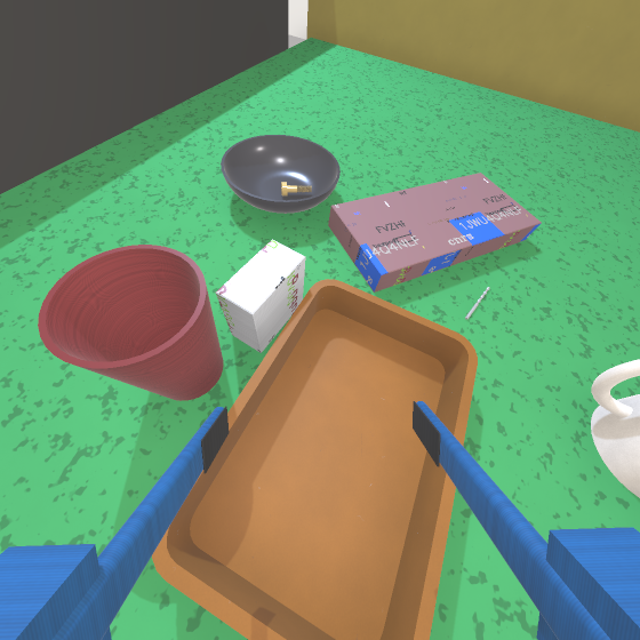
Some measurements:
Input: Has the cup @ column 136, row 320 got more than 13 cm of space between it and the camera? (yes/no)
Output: Yes
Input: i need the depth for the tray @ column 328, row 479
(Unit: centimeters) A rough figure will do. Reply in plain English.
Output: Relative to the camera, the tray @ column 328, row 479 sits at a depth of 18 cm.
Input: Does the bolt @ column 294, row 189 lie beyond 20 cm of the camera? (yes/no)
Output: Yes
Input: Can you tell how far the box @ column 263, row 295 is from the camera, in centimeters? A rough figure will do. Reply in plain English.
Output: The range from the camera to the box @ column 263, row 295 is 18 cm.
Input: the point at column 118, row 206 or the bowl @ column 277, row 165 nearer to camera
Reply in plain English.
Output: Looking at the point at column 118, row 206 and the bowl @ column 277, row 165, the camera sits closer to the point at column 118, row 206.
